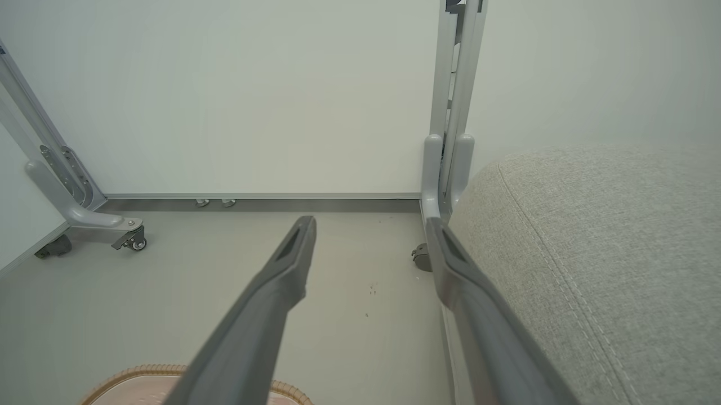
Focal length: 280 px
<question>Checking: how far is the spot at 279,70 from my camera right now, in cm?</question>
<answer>56</answer>
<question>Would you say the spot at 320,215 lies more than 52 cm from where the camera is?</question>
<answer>yes</answer>
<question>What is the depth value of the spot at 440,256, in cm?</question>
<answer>9</answer>
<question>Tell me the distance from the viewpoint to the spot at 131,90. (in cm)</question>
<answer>60</answer>
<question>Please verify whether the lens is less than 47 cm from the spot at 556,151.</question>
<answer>yes</answer>
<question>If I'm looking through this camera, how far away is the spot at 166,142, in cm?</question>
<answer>68</answer>
